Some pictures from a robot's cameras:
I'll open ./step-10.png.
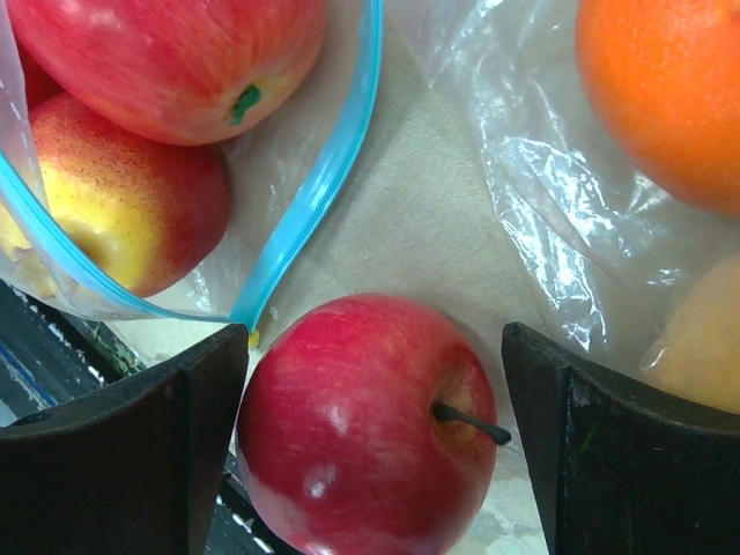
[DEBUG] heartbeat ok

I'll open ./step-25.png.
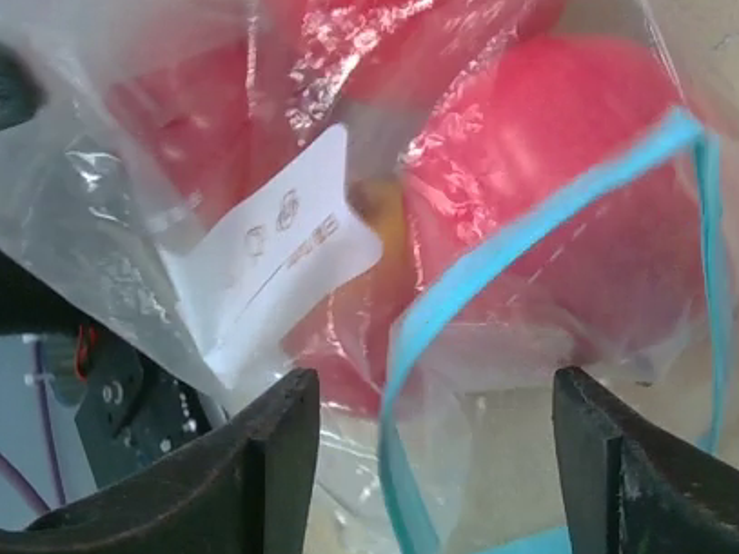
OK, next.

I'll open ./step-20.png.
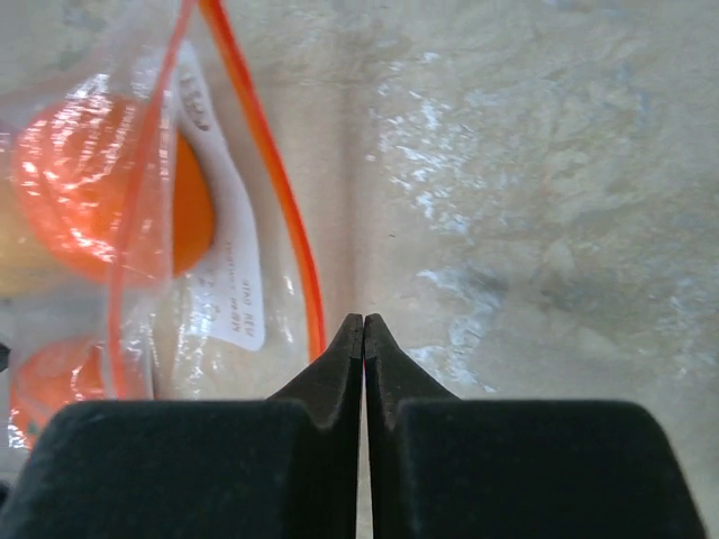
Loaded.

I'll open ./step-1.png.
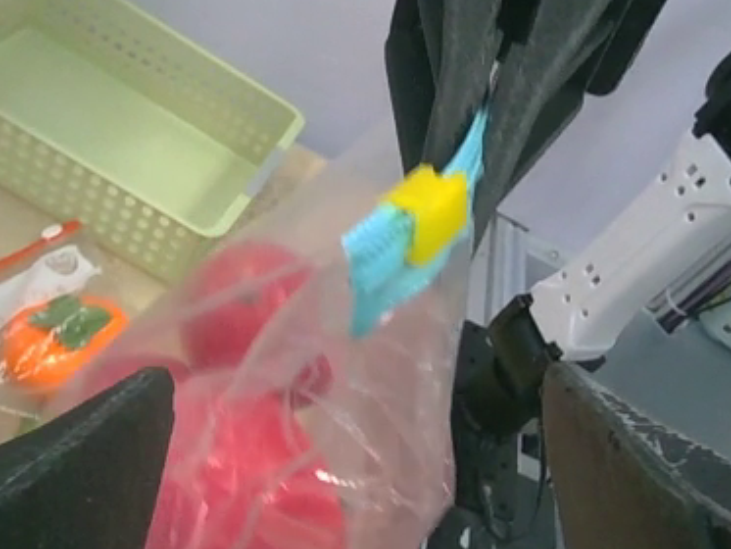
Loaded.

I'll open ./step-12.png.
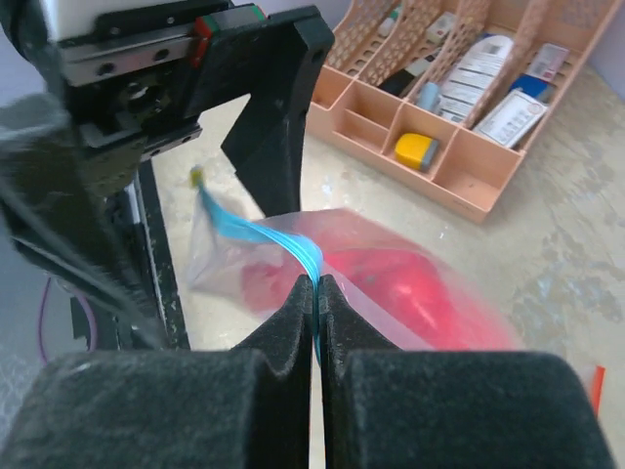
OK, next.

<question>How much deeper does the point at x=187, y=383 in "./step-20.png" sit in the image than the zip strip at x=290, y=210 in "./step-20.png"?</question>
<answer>It's 0.067 m deeper.</answer>
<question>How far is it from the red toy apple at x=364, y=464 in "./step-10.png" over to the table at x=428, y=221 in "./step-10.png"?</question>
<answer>Just about 0.084 m.</answer>
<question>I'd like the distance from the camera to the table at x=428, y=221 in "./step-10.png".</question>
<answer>It's 0.156 m away.</answer>
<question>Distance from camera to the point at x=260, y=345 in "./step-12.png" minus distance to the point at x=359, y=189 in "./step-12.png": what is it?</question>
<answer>Close to -0.488 m.</answer>
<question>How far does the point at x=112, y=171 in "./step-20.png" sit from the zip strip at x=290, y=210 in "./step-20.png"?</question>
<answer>Roughly 0.072 m in a straight line.</answer>
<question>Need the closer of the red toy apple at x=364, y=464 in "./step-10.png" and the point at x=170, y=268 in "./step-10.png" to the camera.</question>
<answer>The closer one is the red toy apple at x=364, y=464 in "./step-10.png".</answer>
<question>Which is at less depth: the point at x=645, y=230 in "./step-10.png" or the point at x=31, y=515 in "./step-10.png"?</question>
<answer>The point at x=31, y=515 in "./step-10.png" is in front.</answer>
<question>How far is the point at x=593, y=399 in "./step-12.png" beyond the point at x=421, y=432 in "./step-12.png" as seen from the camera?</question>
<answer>Estimated 0.394 m.</answer>
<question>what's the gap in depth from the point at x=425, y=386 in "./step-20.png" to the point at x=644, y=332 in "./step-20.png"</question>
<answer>By about 0.059 m.</answer>
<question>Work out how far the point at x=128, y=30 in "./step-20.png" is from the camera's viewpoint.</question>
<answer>Looks like 0.205 m.</answer>
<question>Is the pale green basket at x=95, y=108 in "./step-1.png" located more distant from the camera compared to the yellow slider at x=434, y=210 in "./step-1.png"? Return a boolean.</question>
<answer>true</answer>
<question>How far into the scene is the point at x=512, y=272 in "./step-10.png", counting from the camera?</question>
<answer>About 0.149 m from the camera.</answer>
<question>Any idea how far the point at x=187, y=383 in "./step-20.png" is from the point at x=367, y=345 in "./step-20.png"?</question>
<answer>The distance is about 0.188 m.</answer>
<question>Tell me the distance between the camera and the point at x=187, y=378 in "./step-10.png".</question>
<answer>Roughly 0.103 m from the viewpoint.</answer>
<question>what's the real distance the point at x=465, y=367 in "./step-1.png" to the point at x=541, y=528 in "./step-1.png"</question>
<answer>~0.158 m</answer>
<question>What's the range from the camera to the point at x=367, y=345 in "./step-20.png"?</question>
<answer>Close to 0.113 m.</answer>
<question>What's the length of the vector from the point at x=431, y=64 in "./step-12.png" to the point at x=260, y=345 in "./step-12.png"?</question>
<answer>roughly 0.535 m</answer>
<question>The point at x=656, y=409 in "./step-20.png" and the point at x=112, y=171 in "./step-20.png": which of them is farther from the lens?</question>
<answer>the point at x=112, y=171 in "./step-20.png"</answer>
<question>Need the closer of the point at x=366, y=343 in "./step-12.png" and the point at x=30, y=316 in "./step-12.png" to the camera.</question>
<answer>Closer: the point at x=366, y=343 in "./step-12.png"</answer>
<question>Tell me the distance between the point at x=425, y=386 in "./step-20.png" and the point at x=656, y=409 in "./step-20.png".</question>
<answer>It's about 0.112 m.</answer>
